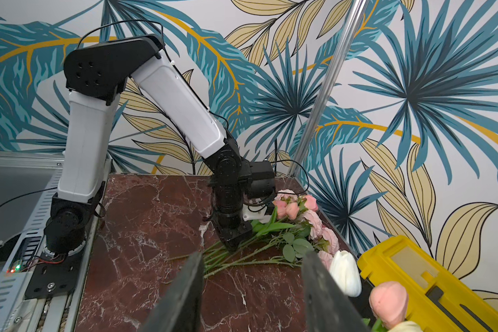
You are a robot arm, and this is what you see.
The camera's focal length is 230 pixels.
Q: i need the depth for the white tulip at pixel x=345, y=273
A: 10.1 inches
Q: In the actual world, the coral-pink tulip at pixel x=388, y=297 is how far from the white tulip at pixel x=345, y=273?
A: 1.8 inches
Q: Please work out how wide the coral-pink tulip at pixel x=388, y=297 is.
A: 1.6 inches
